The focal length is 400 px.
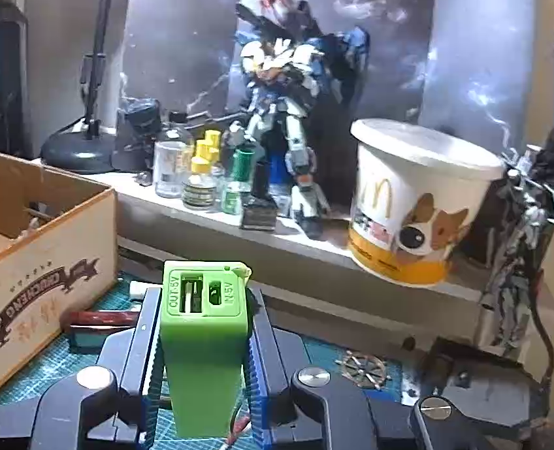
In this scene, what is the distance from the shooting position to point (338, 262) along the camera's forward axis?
0.47m

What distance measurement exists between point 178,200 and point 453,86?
0.39 m

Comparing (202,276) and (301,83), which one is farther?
(301,83)

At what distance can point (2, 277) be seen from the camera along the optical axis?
31.1cm

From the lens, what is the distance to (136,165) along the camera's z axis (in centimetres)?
54.7

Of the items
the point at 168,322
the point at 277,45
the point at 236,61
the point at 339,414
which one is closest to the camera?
the point at 339,414

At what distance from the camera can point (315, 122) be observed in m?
0.47

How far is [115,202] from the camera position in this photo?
0.49m

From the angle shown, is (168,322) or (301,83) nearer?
(168,322)

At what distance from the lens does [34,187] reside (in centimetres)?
51.4

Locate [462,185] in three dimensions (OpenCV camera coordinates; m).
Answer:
(0.182, -0.034, 0.361)

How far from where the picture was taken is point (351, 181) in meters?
0.50

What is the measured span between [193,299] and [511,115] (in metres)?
0.45

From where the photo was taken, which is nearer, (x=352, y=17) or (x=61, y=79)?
(x=352, y=17)

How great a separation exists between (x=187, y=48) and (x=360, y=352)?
0.49 m

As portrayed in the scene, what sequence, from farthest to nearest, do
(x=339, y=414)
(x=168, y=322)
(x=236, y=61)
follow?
(x=236, y=61)
(x=168, y=322)
(x=339, y=414)

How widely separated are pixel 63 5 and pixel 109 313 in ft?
1.92

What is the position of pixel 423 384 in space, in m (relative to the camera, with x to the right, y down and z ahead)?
(0.200, 0.208, 0.480)

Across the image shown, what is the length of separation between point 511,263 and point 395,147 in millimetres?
182

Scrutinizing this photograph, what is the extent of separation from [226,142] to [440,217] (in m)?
0.28

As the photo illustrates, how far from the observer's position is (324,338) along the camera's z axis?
1.786 ft

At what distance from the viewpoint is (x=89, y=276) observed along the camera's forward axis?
47.2 cm

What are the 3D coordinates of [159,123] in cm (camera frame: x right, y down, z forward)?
(-15.6, -13.7, 51.4)
